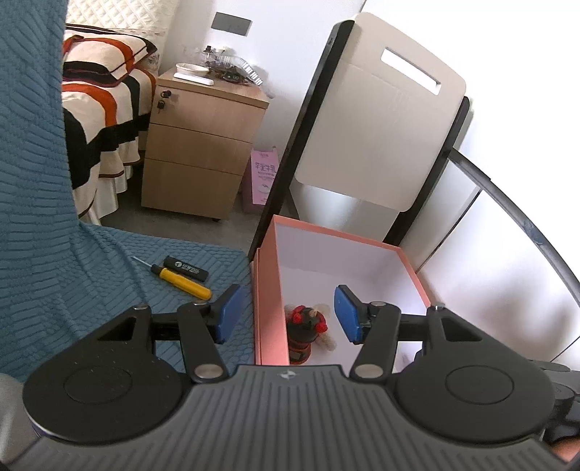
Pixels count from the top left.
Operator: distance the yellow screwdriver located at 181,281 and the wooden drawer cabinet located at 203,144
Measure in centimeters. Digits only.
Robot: 70.7
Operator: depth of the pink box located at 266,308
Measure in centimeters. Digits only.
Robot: 41.2
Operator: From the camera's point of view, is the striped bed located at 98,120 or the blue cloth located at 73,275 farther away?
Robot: striped bed
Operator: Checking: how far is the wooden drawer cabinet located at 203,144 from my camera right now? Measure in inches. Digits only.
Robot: 39.2
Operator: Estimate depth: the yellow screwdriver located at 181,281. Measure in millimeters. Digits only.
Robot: 446
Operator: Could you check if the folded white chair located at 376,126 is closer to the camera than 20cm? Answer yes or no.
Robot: no
